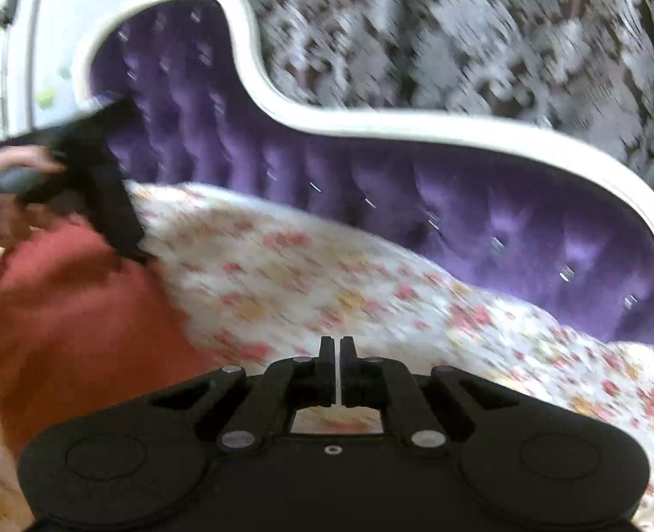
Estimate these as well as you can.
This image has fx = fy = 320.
> Which has the larger distance to the camera, point x=474, y=300 or point x=341, y=184?
point x=341, y=184
> how far away is point x=201, y=148 from the camera in this shot
Use mm.
596 millimetres
> What's the length of the vector from point x=341, y=184 to point x=357, y=145 in mm?
62 millimetres
> More than 200 millimetres between the camera and point x=579, y=246? Yes or no?
yes
> 900 millimetres — is point x=357, y=145 closer than that to the camera? Yes or no?
yes
> Find the depth of point x=283, y=343. Use mm.
266 millimetres
> Depth of point x=535, y=137 from the viewer in mm?
314 millimetres
